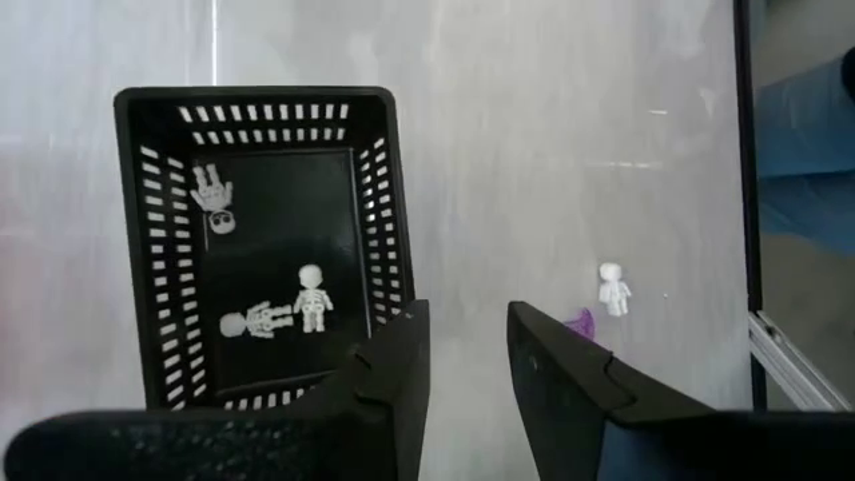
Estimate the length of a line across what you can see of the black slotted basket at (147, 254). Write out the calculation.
True span ~ 11.1 cm
Edges: (131, 255), (406, 226)
Apparent span = sqrt((406 - 131)**2 + (255 - 226)**2) = 277 px
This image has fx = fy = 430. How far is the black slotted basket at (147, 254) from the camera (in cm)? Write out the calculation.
Distance = focal length * true span / apparent span = 430 * 11.1 / 277 = 17.2 cm
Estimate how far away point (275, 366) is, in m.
0.225
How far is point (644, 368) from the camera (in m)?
0.301
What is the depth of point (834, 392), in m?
0.286
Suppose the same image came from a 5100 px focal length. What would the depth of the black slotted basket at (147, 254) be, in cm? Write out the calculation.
Distance = focal length * true span / apparent span = 5100 * 11.1 / 277 = 204.4 cm
